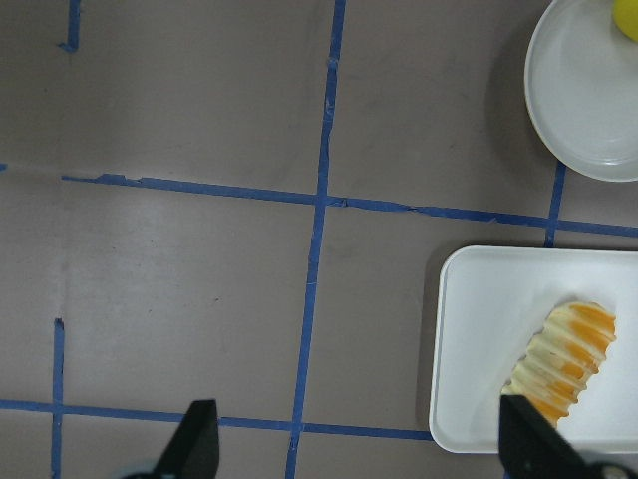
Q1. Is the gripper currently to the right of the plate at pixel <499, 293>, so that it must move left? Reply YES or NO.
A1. NO.

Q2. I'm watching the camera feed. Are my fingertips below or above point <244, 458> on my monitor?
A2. Above.

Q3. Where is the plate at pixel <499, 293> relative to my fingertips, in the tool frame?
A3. Right 17.2 cm, down 3.4 cm, forward 32.0 cm.

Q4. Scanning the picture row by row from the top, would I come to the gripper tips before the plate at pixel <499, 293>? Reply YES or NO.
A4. NO.

